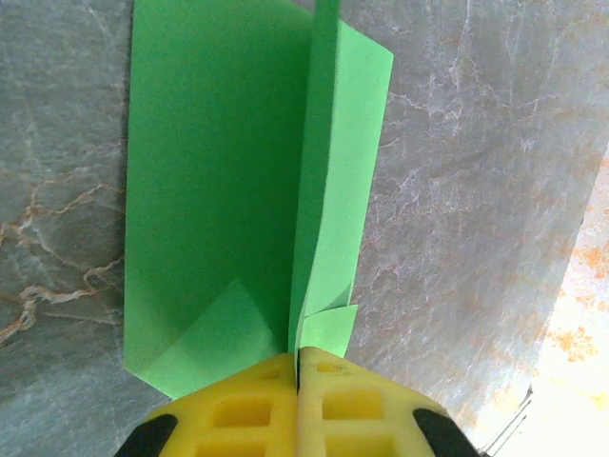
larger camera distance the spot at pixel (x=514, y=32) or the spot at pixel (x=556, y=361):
the spot at pixel (x=556, y=361)
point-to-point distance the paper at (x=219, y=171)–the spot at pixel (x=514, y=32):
21.0 centimetres
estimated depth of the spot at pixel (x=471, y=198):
23.2 centimetres
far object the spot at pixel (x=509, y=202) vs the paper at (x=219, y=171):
the spot at pixel (x=509, y=202)
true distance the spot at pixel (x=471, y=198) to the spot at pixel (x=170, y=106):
19.9 centimetres
